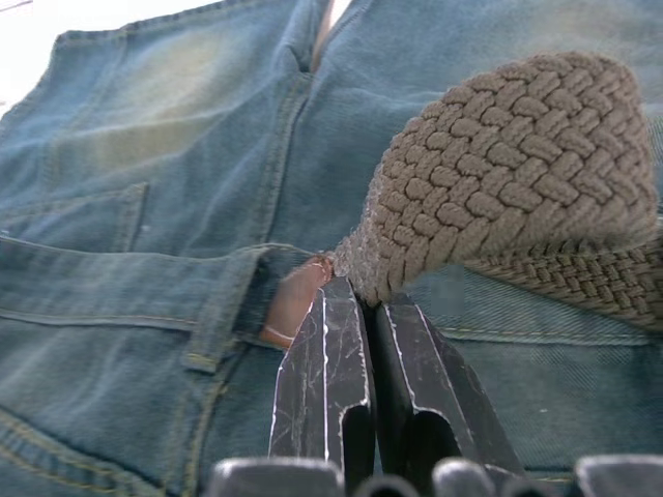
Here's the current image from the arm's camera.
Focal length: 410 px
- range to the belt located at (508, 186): 0.069 m
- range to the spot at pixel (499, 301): 0.146 m
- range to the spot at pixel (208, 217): 0.196 m
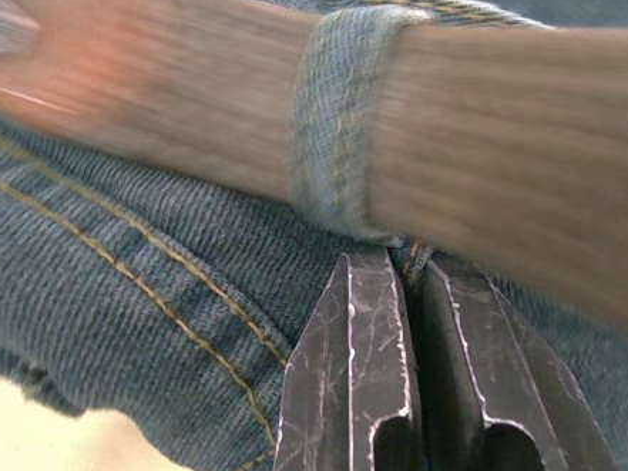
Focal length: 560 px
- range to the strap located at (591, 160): 0.063 m
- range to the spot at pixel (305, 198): 0.091 m
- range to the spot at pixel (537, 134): 0.067 m
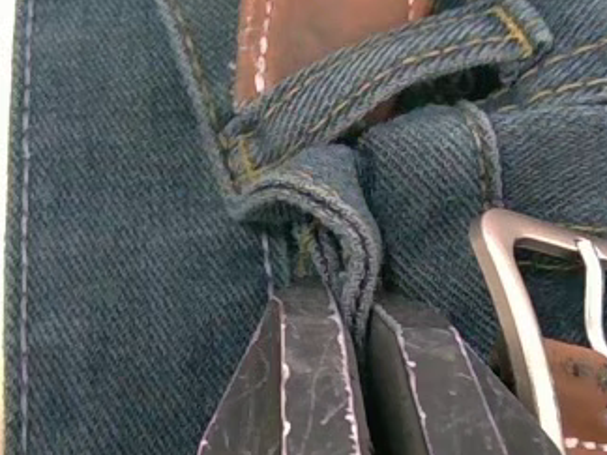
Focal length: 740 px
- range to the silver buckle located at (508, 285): 0.094 m
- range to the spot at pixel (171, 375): 0.105 m
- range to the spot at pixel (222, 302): 0.109 m
